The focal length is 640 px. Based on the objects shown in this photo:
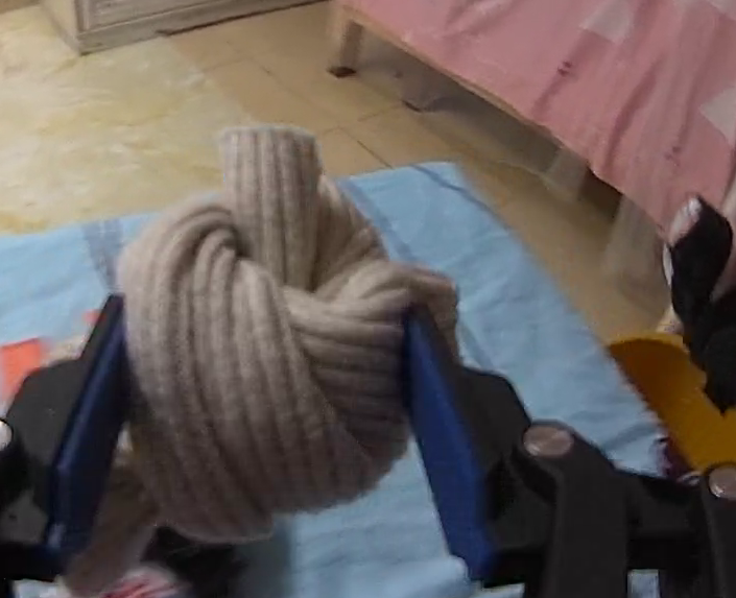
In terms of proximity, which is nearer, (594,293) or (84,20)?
(594,293)

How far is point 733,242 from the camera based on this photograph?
18.0cm

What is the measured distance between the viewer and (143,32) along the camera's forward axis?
2020 mm

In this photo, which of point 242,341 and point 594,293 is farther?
point 594,293

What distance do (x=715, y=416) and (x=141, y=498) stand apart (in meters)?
0.519

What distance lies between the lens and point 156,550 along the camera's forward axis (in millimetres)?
211

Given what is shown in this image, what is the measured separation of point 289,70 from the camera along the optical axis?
78.24 inches

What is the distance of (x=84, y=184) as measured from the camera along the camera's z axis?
148.2 centimetres

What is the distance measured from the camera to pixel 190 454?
0.106 m

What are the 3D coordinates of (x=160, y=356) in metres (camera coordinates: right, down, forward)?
(-0.035, 0.010, 0.105)

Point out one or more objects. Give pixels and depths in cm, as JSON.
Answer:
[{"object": "knotted beige scarf", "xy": [267, 342], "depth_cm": 10.8}]

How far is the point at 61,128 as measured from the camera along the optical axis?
1.621m

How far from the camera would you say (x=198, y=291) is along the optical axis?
111mm

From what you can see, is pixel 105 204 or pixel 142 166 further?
pixel 142 166

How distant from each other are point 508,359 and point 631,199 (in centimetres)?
115.9

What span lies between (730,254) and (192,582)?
0.690 feet

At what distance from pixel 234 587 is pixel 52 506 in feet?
0.628

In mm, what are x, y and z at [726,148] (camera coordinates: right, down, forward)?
(748, -264, 1155)
